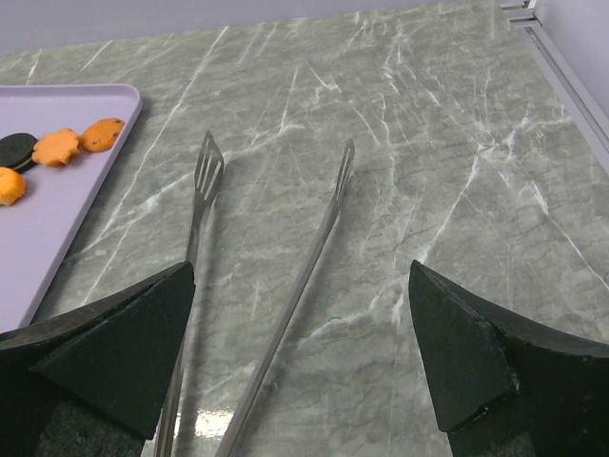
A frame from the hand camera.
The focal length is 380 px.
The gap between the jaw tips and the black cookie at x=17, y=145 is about 0.347 m.
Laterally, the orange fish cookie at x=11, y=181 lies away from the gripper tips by 0.252 m left.
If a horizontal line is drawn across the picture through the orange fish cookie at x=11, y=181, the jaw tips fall below it.
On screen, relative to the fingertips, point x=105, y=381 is lower.
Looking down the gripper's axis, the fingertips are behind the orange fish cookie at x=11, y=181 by 0.148 m.
